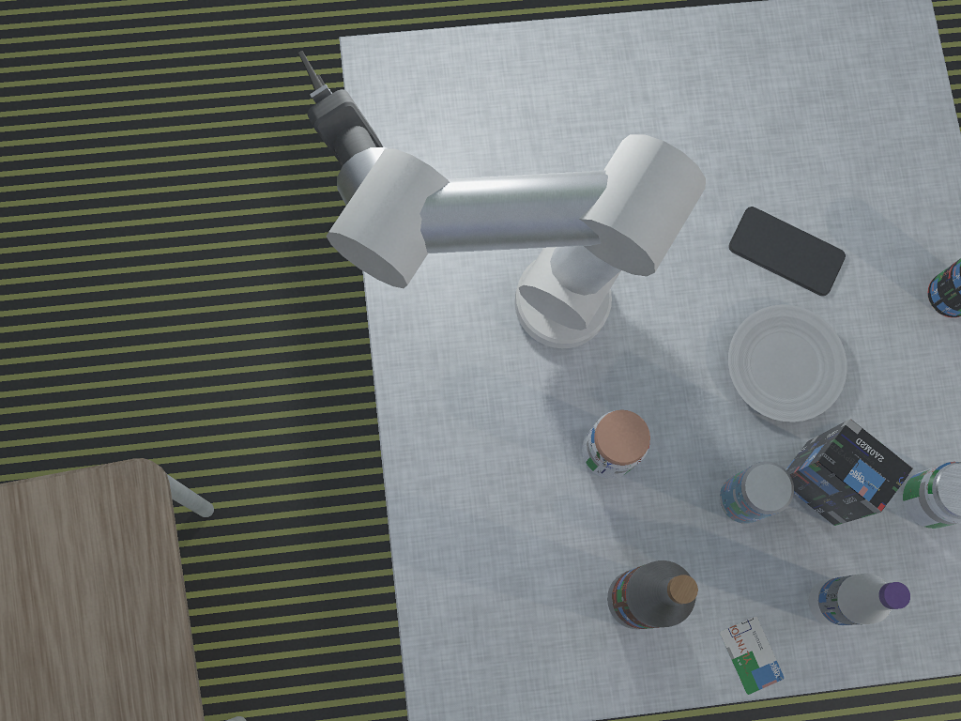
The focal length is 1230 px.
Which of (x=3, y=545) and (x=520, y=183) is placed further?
(x=3, y=545)

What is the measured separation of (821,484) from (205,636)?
115.8 centimetres

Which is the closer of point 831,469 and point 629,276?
point 831,469

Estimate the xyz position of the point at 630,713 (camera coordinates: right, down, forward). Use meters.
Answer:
(0.191, 0.449, 1.568)

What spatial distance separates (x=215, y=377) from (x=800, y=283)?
1105mm

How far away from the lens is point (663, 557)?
1.614m

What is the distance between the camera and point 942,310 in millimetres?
1689

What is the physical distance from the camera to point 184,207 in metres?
2.347

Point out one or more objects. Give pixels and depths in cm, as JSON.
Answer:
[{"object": "phone", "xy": [786, 251], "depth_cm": 170.9}, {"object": "box", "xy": [846, 473], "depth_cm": 147.5}]

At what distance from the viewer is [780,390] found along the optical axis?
1.668 metres

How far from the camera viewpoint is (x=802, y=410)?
1.652m

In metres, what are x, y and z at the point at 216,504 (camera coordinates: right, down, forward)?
(-0.477, 0.260, 2.223)

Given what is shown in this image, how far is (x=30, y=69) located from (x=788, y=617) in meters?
1.754

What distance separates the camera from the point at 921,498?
158.1 centimetres

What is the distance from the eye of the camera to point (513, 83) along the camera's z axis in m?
1.757

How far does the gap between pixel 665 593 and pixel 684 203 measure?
0.423 m

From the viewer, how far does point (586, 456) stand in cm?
160.9

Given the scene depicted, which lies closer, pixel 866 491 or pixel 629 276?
pixel 866 491
